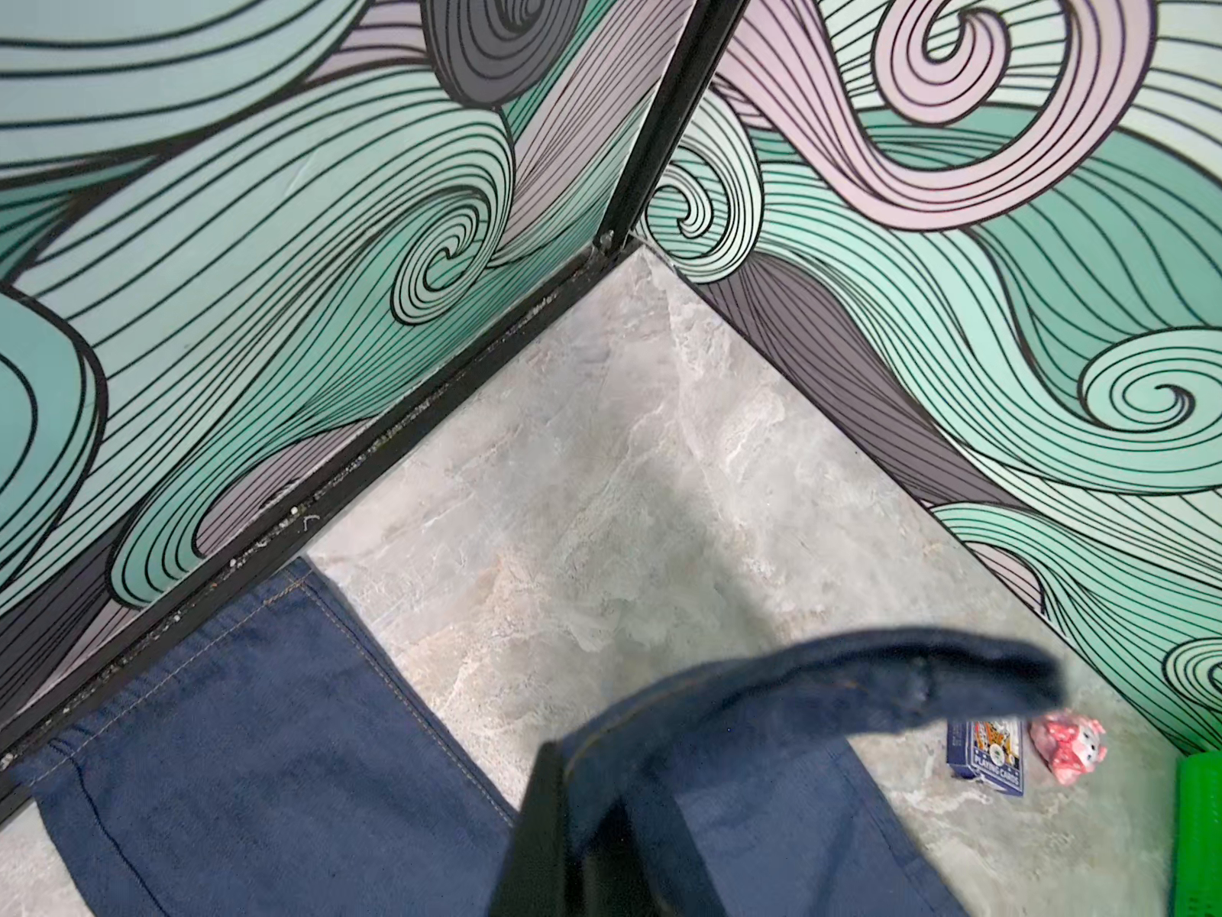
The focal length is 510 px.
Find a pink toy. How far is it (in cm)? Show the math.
Position in the image: (1066, 733)
Opposite edges: (1044, 757), (1098, 722)
Apparent span = √((1098 - 1044)² + (757 - 722)²) = 64 px
Real span ≈ 5.8 cm
Depth = focal length × real span / apparent span = 510 × 5.8 / 64 = 46.2 cm
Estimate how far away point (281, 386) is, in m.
0.306
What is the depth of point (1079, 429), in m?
0.439
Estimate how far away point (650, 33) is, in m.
0.369
